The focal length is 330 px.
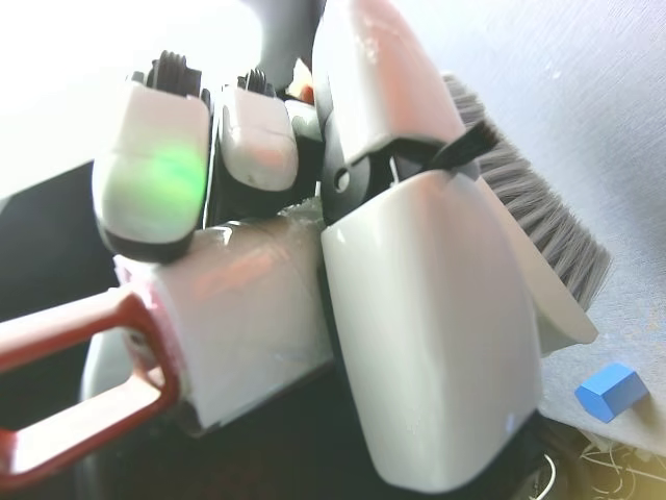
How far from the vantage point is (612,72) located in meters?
0.165

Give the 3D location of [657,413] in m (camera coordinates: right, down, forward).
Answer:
(0.244, 0.110, 0.234)

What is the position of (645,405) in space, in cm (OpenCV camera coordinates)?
(24.1, 10.6, 24.1)

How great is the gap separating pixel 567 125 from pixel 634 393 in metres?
0.199

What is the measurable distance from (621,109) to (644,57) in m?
0.027

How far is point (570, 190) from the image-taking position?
8.73 inches

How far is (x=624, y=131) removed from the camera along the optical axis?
17.3 centimetres

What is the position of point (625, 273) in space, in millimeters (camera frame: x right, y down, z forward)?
(194, 3, 211)

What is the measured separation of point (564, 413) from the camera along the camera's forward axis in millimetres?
349

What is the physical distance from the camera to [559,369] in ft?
1.066

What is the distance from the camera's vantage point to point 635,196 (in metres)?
0.183

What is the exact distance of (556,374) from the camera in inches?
13.09

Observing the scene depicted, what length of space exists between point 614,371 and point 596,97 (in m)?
0.198

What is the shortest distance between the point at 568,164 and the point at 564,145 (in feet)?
0.043

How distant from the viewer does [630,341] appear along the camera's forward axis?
0.230m

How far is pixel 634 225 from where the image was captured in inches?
7.55
